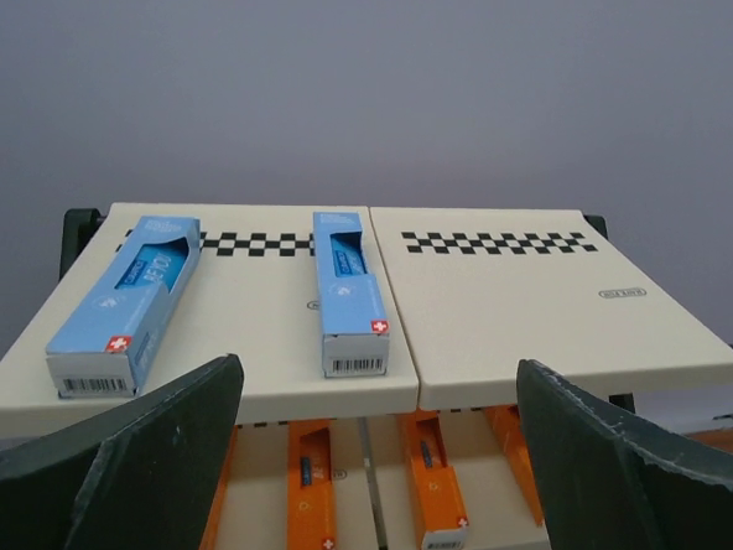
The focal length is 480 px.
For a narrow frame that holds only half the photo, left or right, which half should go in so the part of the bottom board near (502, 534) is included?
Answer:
Right.
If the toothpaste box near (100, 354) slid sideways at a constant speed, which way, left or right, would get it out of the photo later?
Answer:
Right.
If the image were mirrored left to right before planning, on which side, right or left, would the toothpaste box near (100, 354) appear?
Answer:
Right.
